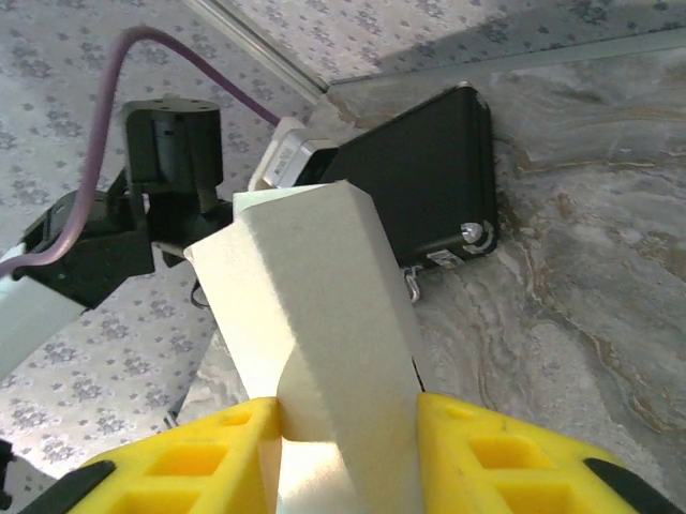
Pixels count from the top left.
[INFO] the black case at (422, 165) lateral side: right
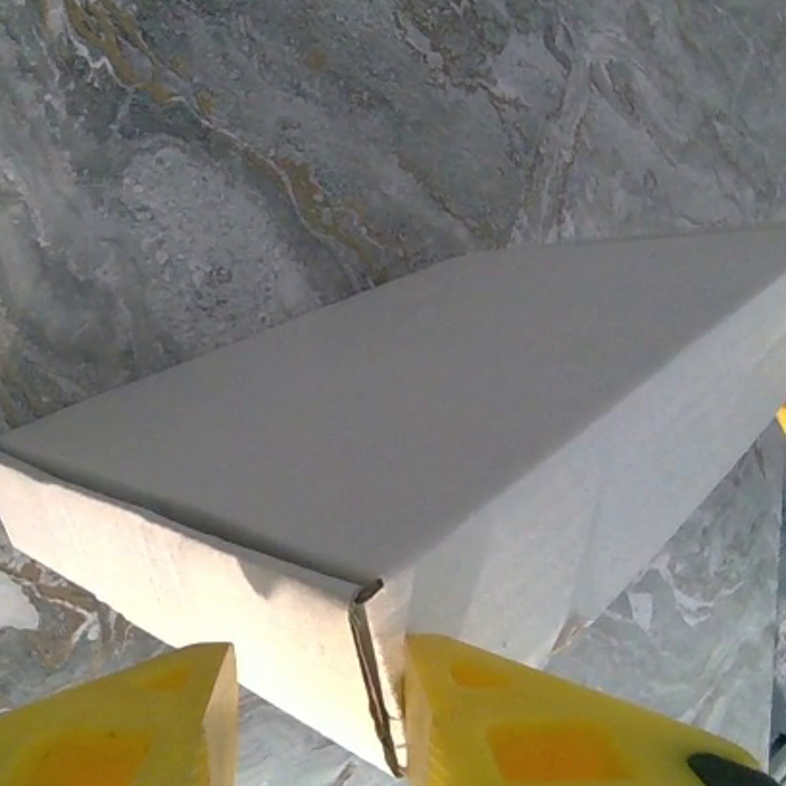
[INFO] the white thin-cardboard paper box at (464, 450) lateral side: right
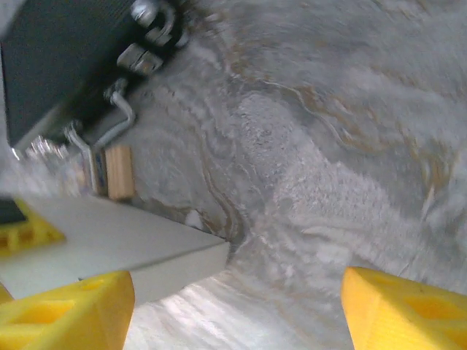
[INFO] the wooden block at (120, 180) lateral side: left
